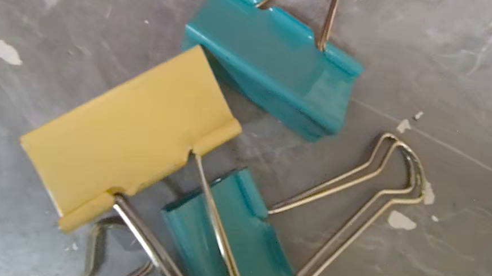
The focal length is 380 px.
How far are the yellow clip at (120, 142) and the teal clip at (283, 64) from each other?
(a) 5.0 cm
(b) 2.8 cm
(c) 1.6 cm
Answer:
a
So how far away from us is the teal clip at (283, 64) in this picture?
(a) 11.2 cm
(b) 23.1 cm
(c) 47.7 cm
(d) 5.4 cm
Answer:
a
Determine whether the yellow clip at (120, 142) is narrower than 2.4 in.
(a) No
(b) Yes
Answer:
b
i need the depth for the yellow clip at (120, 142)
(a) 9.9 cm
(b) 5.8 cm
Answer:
a
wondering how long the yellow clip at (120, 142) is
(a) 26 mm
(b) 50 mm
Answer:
b
